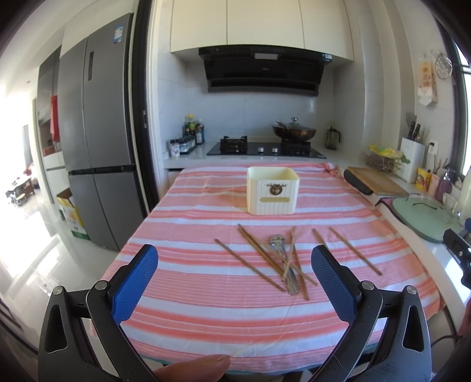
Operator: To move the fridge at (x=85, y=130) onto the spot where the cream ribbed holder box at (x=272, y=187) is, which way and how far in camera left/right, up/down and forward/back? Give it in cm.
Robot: right: 115.7 cm, down: 42.9 cm and back: 35.7 cm
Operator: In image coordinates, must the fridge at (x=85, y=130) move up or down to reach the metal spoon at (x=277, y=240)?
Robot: down
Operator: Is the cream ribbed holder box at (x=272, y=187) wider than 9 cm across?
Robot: yes
